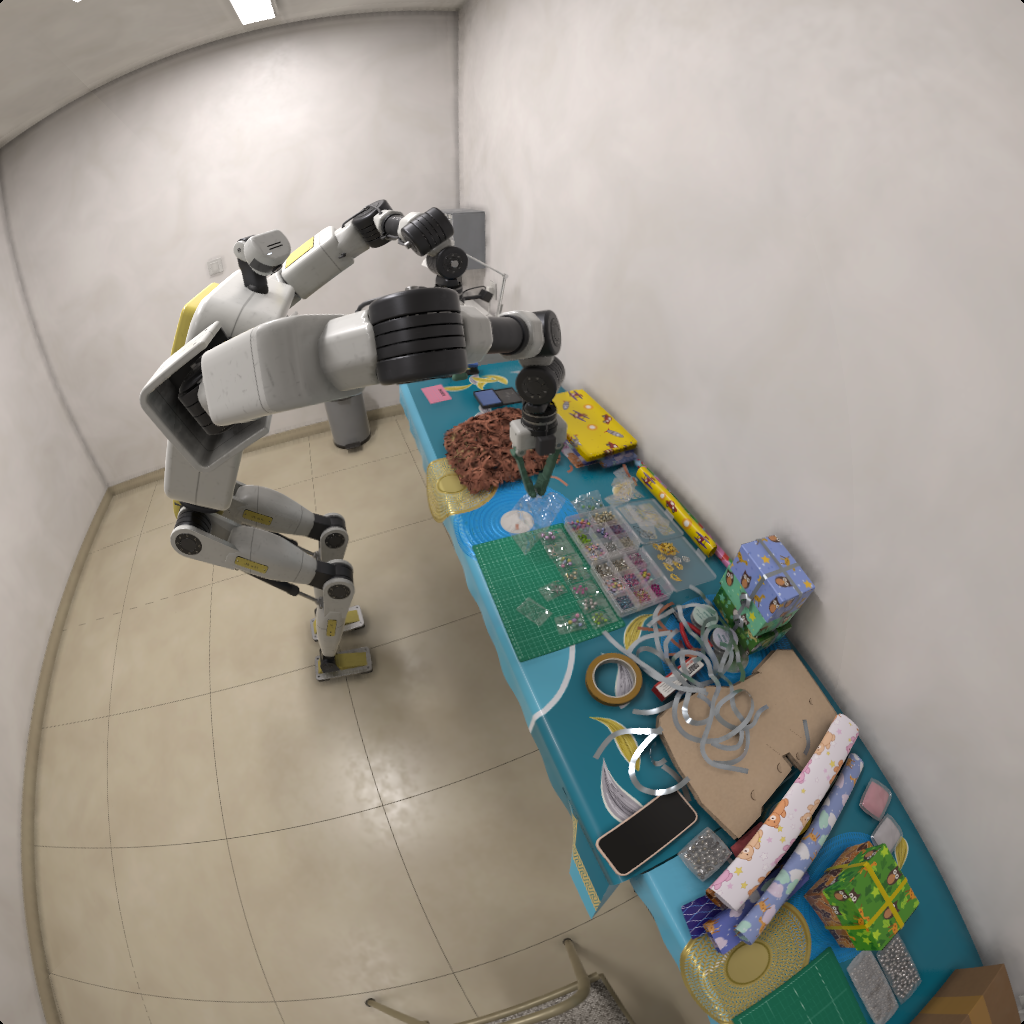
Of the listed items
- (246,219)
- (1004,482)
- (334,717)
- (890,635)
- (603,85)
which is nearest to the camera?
(1004,482)

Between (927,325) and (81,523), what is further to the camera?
(81,523)

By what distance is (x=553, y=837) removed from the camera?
3.503ft

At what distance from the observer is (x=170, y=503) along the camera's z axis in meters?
2.157

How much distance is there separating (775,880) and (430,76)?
315.5 cm

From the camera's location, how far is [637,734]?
63.9 cm

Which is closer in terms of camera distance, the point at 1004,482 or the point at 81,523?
the point at 1004,482

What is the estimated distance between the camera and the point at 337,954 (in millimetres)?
726

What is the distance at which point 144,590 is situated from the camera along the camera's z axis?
5.470ft

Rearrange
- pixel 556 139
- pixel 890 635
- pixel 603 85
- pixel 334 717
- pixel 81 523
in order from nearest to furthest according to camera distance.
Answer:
pixel 890 635 → pixel 603 85 → pixel 556 139 → pixel 334 717 → pixel 81 523

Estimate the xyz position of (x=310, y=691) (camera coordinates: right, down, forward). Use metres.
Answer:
(-0.750, 0.668, 1.405)

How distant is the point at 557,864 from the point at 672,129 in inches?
75.78

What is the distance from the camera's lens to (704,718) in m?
0.626

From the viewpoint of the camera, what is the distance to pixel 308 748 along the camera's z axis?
124.2 cm

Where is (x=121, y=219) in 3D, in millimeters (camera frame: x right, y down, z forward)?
(-2100, -1573, 1265)

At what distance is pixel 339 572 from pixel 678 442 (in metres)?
0.970

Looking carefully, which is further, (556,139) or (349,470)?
(349,470)

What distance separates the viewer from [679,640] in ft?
2.520

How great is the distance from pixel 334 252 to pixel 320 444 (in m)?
1.871

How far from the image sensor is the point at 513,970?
0.739 metres

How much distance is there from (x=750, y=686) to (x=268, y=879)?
1.489m

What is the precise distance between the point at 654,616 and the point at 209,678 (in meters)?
1.689

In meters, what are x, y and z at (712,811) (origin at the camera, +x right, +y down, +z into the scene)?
(0.308, 0.460, 0.508)
